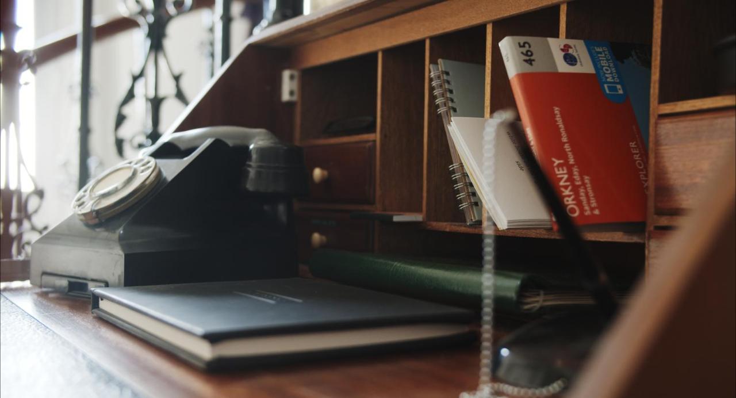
Query: Give me the range from the camera to pixel (x=639, y=204).
A) 103 cm
B) 223 cm
C) 151 cm
D) 70 cm
Result: A
Query: Taking 76 cm as the threshold, is the spiral-bound notebook at (x=460, y=102) beyond it from the camera?
A) Yes
B) No
Result: A
Query: Tell me which of pixel (x=324, y=110) and pixel (x=614, y=188) sits nearer to the lens.
A) pixel (x=324, y=110)
B) pixel (x=614, y=188)
Result: B
Query: Can you tell how far the green leather-bound book at (x=444, y=282) is from the camera?
A) 104 cm
B) 225 cm
Result: A
Query: How far from the green leather-bound book at (x=444, y=282) is the spiral-bound notebook at (x=460, y=102)?
A) 29 cm
B) 53 cm
C) 15 cm
Result: A
Query: Distance, the red map cover at (x=583, y=125) to pixel (x=533, y=303)?
A) 11 cm
B) 32 cm
C) 55 cm
D) 19 cm
Result: D
Query: What's the depth of the red map cover at (x=583, y=125) in this frame?
A) 105 cm
B) 56 cm
Result: A
